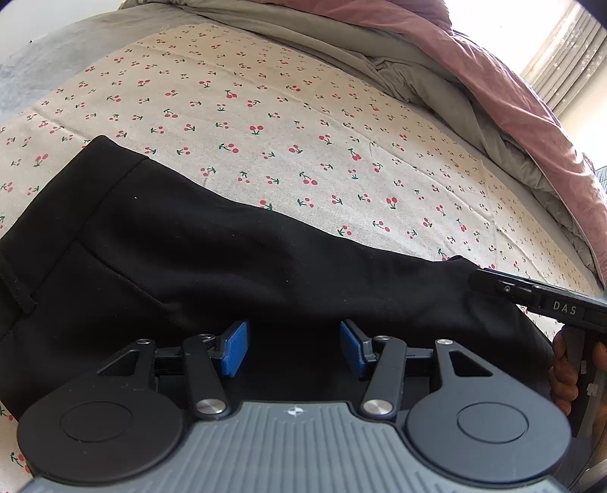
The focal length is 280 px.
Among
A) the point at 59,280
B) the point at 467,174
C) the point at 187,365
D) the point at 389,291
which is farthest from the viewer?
the point at 467,174

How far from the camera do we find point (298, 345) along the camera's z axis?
14.2cm

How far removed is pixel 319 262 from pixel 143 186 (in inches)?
4.43

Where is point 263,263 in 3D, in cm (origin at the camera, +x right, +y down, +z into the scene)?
(-1.7, 0.2, 14.9)

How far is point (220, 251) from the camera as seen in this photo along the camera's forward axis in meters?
0.15

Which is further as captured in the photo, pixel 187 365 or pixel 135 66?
pixel 135 66

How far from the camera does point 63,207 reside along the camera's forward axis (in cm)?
11.8

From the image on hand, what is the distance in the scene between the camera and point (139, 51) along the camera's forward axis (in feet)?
0.87

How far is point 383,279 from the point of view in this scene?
0.17 metres

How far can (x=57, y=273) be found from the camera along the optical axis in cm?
10.9

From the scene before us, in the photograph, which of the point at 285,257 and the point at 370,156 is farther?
the point at 370,156

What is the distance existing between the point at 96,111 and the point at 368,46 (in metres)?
0.44

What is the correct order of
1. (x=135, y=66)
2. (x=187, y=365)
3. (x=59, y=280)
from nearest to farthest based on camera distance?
(x=187, y=365)
(x=59, y=280)
(x=135, y=66)

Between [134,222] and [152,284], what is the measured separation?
0.126ft

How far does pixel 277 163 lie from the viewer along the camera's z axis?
235mm

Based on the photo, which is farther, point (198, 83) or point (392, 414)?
point (198, 83)

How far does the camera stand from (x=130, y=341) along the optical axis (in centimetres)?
11.7

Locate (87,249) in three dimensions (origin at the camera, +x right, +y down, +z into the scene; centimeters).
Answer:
(-11.1, -0.5, 12.1)

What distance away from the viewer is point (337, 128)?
0.945 ft

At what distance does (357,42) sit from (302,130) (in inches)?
11.65

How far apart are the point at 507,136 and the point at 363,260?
515 mm

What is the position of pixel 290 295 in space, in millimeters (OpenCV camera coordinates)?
(-3, 18, 144)

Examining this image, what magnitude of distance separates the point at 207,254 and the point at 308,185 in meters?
0.12
